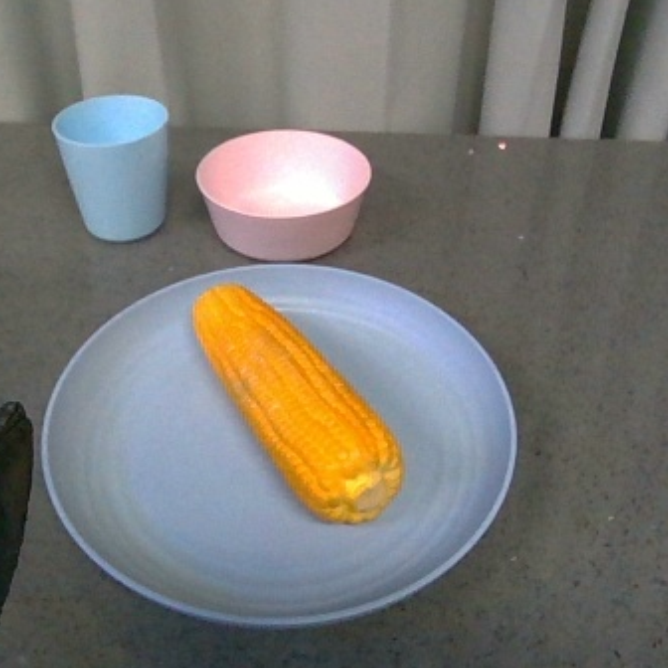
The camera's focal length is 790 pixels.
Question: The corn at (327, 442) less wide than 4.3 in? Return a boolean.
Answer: True

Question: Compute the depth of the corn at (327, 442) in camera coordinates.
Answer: About 34.1 cm.

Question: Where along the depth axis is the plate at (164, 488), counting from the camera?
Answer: I'd estimate 37.5 cm.

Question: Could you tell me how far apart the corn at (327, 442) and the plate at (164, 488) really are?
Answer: Looks like 8.8 cm.

